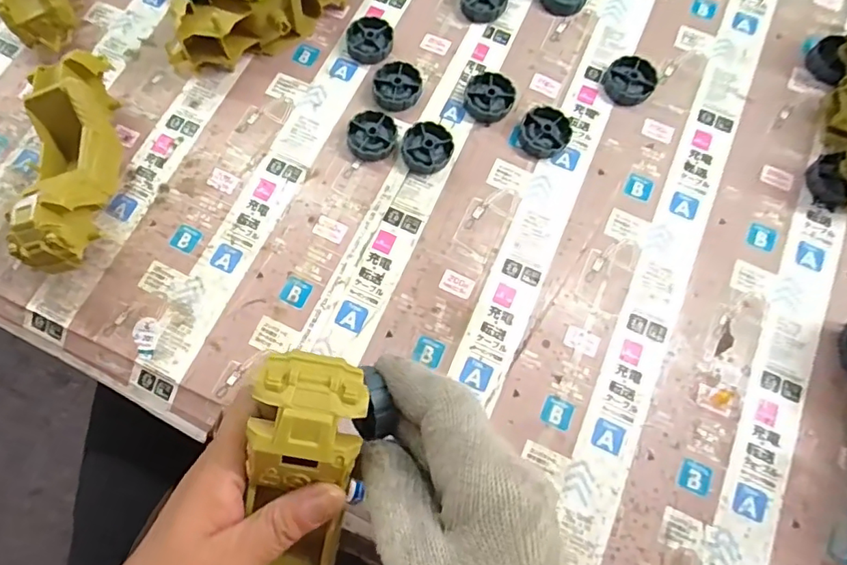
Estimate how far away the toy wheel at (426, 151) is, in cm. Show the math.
Endpoints: (399, 148), (454, 148)
Actual size ≈ 4.2 cm
Size in the image = 454 − 399 = 55 px
Focal length ≈ 530 px
Distance from the camera = focal length × actual size / size in the image = 530 × 4.2 / 55 = 40.5 cm
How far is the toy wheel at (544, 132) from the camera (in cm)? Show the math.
Endpoints: (517, 132), (572, 132)
Actual size ≈ 4.3 cm
Size in the image = 572 − 517 = 55 px
Distance from the camera = focal length × actual size / size in the image = 530 × 4.3 / 55 = 41.4 cm
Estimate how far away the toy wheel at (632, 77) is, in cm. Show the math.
Endpoints: (600, 81), (658, 81)
Actual size ≈ 4.6 cm
Size in the image = 658 − 600 = 58 px
Distance from the camera = focal length × actual size / size in the image = 530 × 4.6 / 58 = 42.0 cm
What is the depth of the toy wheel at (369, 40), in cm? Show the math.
Endpoints: (345, 40), (393, 40)
Actual size ≈ 4.0 cm
Size in the image = 393 − 345 = 48 px
Distance from the camera = focal length × actual size / size in the image = 530 × 4.0 / 48 = 44.2 cm
